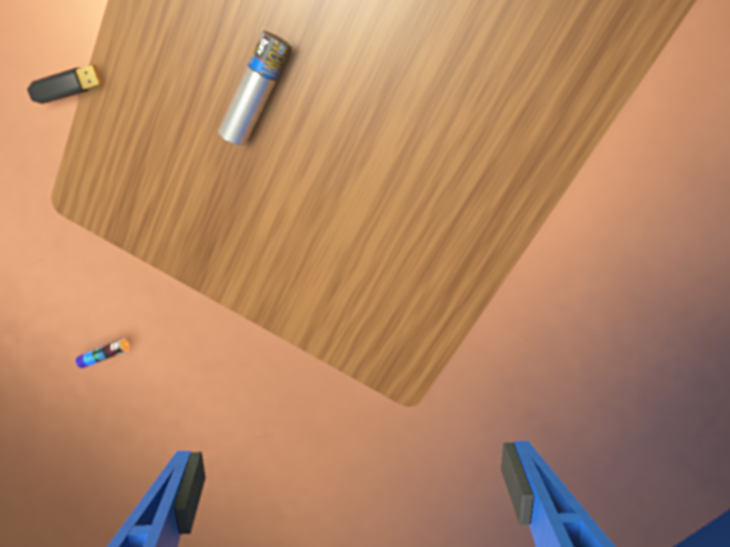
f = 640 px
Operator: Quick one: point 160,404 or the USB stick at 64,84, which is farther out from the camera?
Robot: point 160,404
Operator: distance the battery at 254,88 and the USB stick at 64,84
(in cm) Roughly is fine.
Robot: 13 cm
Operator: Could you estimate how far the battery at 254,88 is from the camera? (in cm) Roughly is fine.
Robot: 37 cm
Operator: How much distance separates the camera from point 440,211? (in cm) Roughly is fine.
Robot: 40 cm
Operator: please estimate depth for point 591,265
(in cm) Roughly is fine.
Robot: 39 cm
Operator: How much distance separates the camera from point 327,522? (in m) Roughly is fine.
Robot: 0.50 m
